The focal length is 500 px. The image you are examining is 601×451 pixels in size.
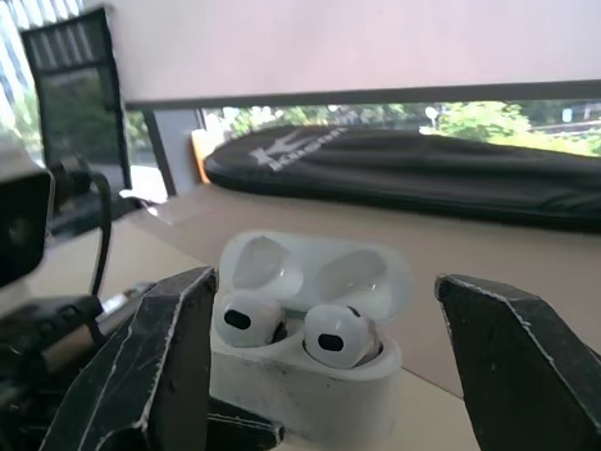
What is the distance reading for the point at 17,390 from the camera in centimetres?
14.3

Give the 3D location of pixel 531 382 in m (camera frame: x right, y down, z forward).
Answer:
(0.032, 0.022, 0.069)

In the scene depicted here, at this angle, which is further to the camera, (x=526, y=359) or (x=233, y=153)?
(x=233, y=153)

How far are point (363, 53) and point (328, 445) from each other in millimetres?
878

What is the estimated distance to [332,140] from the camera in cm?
68.6

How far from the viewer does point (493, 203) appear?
449 millimetres

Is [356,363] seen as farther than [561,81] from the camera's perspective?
No

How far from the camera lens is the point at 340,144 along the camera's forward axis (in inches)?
26.32

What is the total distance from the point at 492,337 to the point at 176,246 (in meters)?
0.50

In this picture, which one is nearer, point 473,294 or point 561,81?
point 473,294

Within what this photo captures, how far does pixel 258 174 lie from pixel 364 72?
399 mm

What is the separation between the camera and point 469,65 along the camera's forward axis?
810 millimetres

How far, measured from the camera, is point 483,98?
82.3 cm

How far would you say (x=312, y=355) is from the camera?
0.414ft

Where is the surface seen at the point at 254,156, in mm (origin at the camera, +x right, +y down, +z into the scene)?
(-64, -94, 700)

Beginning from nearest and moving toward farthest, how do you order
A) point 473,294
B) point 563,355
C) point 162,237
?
1. point 563,355
2. point 473,294
3. point 162,237

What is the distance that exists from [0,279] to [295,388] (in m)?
0.09

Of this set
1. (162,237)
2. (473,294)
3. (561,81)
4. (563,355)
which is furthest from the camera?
(561,81)

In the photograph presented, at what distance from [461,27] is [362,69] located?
20.1 cm

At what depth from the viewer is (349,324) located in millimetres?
123

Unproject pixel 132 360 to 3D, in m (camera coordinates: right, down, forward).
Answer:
(-0.022, 0.018, 0.066)

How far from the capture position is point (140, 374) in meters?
0.06

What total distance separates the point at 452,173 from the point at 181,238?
304mm
